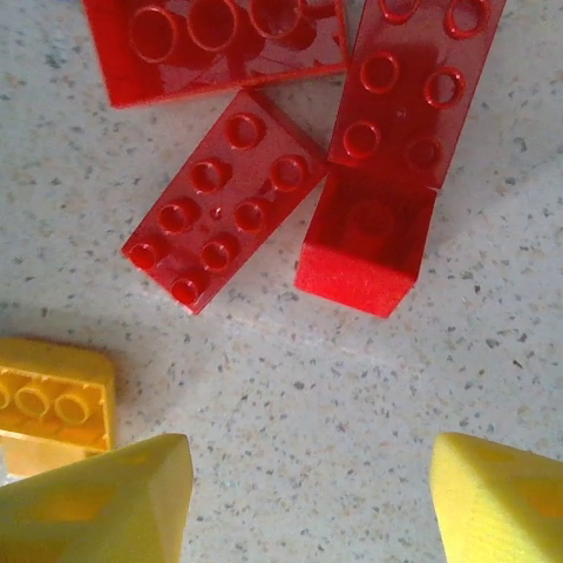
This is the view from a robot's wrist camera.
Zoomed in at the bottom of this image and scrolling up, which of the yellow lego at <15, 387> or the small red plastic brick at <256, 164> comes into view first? The yellow lego
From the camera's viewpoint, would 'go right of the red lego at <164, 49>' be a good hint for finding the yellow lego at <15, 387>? No
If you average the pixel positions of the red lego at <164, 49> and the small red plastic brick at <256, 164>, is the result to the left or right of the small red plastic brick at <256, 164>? Left
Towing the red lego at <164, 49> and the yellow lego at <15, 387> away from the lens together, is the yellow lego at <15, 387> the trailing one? No
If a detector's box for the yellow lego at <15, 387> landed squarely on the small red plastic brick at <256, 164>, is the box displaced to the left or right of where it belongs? Right
